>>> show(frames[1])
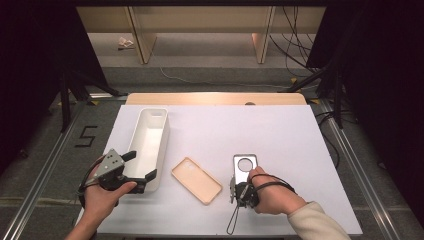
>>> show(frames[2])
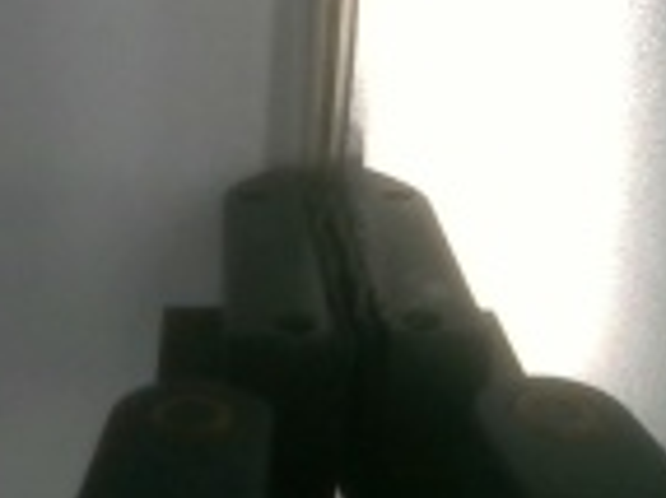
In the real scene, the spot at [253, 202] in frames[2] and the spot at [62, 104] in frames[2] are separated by 2.2 cm, point to point.
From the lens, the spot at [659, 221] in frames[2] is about 11.6 cm away.
